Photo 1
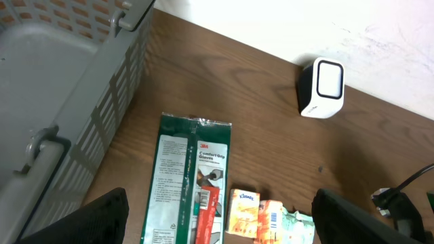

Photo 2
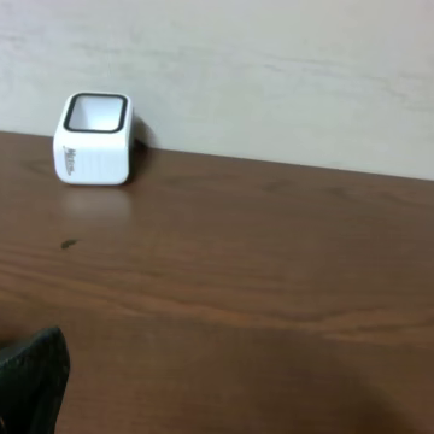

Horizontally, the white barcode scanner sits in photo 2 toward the left.
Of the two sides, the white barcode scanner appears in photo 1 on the right.
